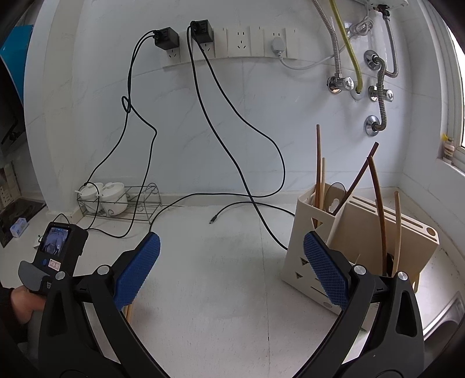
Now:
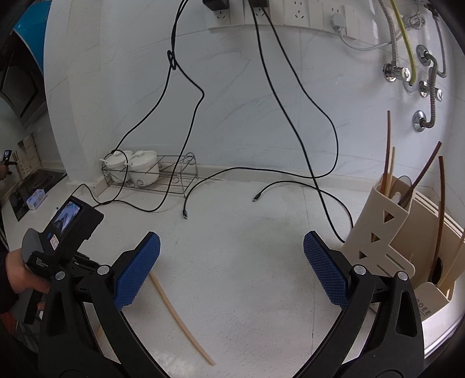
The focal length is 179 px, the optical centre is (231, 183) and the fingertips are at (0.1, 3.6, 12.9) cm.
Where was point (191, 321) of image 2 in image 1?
[157, 330]
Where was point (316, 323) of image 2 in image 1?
[270, 327]
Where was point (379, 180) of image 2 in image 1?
[313, 190]
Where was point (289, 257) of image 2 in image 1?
[242, 270]
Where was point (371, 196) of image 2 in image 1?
[298, 207]
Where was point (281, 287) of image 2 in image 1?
[234, 297]
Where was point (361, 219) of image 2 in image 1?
[294, 229]
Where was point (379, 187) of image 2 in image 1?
[314, 196]
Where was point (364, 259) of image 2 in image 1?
[306, 265]
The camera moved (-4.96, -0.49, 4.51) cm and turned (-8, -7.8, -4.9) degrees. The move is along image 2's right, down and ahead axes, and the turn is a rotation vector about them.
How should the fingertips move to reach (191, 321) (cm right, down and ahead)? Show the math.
Same point in image 1: (157, 330)
Lens distortion: too large to triangulate
Estimated depth ≈ 19.3 cm
Right of the camera ≈ -5.7 cm
Down from the camera ≈ 19.6 cm
Offset = (right, down, depth) − fingertips = (-5.7, 19.6, 19.3) − (0.1, 3.6, 12.9) = (-5.8, 16.0, 6.4) cm
Between the fingers? no
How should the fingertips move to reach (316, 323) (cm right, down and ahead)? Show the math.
Same point in image 1: (270, 327)
Lens distortion: too large to triangulate
Estimated depth ≈ 17.3 cm
Right of the camera ≈ 12.0 cm
Down from the camera ≈ 19.8 cm
Offset = (right, down, depth) − fingertips = (12.0, 19.8, 17.3) − (0.1, 3.6, 12.9) = (11.9, 16.2, 4.4) cm
Between the fingers? no
